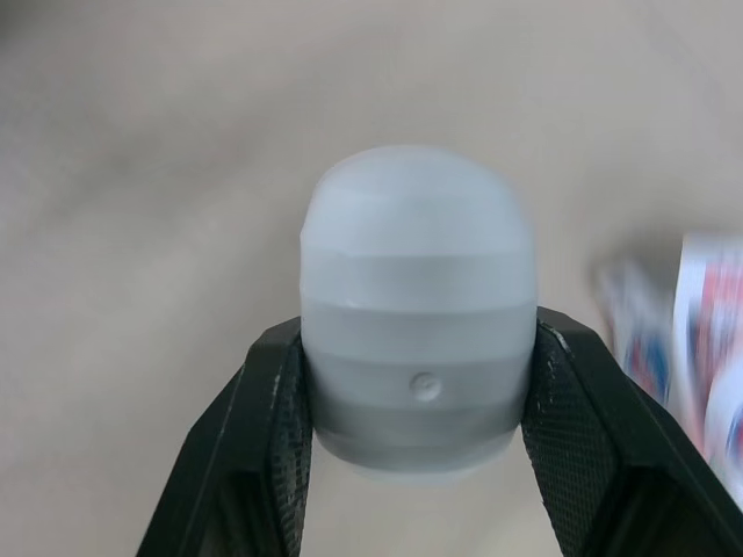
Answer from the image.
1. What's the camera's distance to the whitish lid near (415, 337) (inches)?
2.8
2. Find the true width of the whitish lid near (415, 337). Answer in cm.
4.1
